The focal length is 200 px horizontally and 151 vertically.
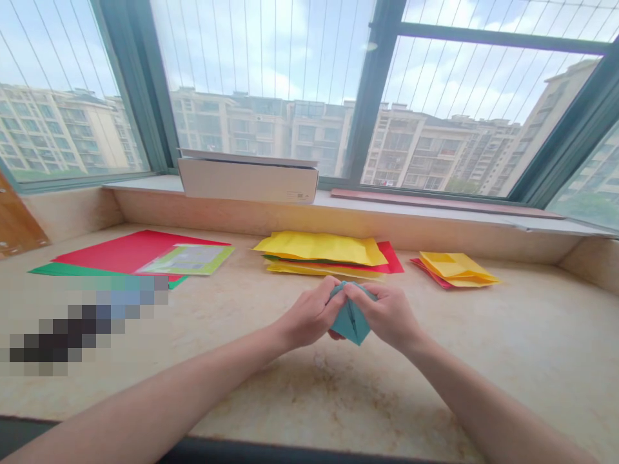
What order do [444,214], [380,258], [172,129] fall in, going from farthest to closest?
1. [172,129]
2. [444,214]
3. [380,258]

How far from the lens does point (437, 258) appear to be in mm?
572

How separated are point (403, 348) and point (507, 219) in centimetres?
66.5

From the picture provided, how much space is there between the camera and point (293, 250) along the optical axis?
506mm

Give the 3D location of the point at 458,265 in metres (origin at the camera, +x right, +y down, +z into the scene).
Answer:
(0.420, 0.125, 0.553)

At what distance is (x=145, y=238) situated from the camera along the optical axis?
0.625 metres

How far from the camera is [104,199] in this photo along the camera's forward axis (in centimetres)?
64.8

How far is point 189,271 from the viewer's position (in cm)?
47.6

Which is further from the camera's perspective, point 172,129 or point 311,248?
point 172,129

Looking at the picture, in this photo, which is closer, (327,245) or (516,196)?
(327,245)

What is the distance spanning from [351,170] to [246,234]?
0.517 m

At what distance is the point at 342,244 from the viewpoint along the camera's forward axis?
0.573 metres

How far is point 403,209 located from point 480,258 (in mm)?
335

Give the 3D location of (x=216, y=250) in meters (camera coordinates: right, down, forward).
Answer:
(-0.255, 0.066, 0.586)

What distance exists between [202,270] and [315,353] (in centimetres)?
32.9

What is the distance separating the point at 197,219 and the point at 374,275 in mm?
590

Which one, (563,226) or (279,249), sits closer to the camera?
(279,249)

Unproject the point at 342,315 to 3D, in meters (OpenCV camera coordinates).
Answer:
(0.047, 0.157, 0.290)

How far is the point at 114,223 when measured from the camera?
0.702 meters

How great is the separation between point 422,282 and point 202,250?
0.583 metres

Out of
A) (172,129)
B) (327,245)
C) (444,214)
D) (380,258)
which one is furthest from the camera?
(172,129)

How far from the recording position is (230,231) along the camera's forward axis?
0.714 metres

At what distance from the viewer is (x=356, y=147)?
2.437ft
